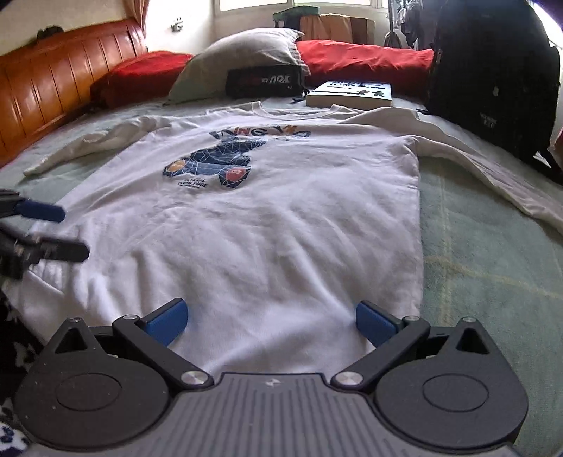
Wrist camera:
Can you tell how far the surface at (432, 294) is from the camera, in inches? around 5.7in
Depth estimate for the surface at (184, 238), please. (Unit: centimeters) around 19.3cm
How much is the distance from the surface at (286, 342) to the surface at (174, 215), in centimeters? around 15.0cm
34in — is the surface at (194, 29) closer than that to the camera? no
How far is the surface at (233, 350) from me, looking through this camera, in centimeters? around 12.8cm
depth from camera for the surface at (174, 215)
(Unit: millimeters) around 219mm
